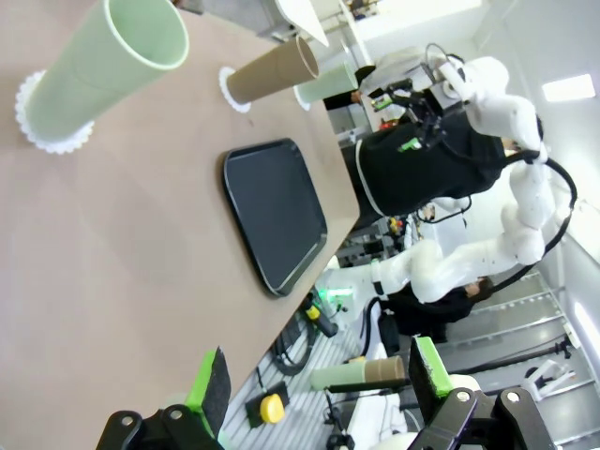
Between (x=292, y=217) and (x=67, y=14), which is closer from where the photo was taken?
(x=67, y=14)

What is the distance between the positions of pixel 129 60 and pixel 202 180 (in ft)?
0.945

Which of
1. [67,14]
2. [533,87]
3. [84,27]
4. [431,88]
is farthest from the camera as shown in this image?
[533,87]

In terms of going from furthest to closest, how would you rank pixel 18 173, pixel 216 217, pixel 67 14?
pixel 216 217
pixel 67 14
pixel 18 173

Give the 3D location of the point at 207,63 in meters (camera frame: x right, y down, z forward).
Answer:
(-0.164, -0.297, 0.542)

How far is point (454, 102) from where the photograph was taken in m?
0.587

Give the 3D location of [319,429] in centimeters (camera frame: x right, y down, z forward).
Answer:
(5.4, 56.7, 85.7)

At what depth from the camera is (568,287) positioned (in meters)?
2.998

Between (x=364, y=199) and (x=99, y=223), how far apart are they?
1.083 m

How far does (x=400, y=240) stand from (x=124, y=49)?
249.6cm

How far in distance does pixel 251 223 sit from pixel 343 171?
65.4 cm

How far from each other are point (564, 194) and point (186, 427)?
3961mm

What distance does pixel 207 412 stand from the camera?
9.9 centimetres

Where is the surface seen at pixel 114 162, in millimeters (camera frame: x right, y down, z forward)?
(-206, -75, 336)

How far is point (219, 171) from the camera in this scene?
51.6 cm

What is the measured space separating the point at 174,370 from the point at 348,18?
371.1cm

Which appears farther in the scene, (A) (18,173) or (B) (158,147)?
(B) (158,147)

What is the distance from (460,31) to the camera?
373.2 cm

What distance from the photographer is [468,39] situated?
4.001 m

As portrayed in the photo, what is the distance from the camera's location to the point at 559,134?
2.698 m

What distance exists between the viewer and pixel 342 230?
3.198ft

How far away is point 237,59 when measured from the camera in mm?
647

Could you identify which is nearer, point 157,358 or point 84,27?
point 84,27
